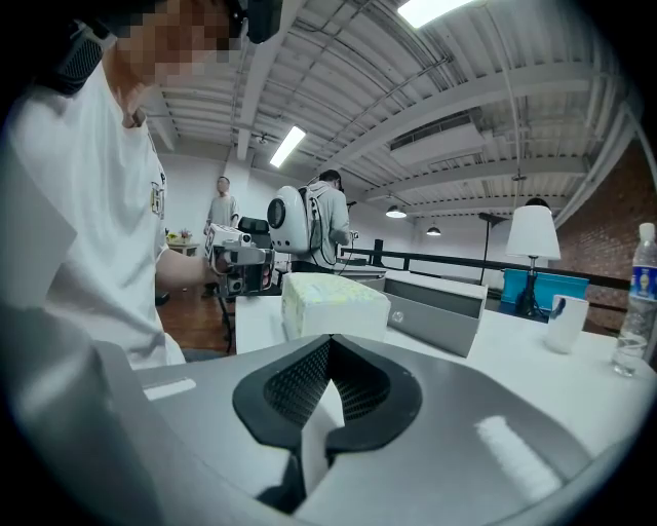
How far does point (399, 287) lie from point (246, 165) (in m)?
3.98

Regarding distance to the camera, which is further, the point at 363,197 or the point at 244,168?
the point at 363,197

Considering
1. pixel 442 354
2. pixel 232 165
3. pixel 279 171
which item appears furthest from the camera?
pixel 279 171

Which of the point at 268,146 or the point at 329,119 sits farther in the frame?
the point at 268,146

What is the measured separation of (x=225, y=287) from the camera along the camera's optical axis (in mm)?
285

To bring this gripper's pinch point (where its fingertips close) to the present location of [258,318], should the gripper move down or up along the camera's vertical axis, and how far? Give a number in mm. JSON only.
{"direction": "down", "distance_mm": 52}

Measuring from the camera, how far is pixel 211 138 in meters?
2.36

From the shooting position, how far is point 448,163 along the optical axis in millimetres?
2430

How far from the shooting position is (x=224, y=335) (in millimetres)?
1313

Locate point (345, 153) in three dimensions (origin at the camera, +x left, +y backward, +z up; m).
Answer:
(-0.315, -2.766, 2.137)

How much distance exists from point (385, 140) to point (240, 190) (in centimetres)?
303.0

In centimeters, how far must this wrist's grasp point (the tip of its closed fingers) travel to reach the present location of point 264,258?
18.1

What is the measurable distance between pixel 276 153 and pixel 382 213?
3789mm

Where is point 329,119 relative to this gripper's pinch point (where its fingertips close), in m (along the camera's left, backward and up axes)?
(0.006, -1.974, 2.399)

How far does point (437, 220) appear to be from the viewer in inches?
182.09

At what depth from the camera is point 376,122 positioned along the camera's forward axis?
2.01 m

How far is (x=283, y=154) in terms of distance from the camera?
2306 millimetres

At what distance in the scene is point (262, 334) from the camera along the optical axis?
209mm

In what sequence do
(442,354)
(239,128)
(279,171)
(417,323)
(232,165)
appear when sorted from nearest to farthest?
(442,354)
(417,323)
(239,128)
(232,165)
(279,171)

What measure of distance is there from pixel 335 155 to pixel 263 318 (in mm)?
3708

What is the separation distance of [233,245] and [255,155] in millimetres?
4162

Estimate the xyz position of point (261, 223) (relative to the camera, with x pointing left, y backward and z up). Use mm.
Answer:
(818, -1740, 432)

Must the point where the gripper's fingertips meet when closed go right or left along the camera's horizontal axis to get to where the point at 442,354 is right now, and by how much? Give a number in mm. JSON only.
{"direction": "right", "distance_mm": 198}

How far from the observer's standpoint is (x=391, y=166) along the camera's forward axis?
316.8 cm

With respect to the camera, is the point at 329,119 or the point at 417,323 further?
the point at 329,119

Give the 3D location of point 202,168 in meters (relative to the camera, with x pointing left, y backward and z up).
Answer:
(2.816, -2.574, 2.010)

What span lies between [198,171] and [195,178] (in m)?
0.18
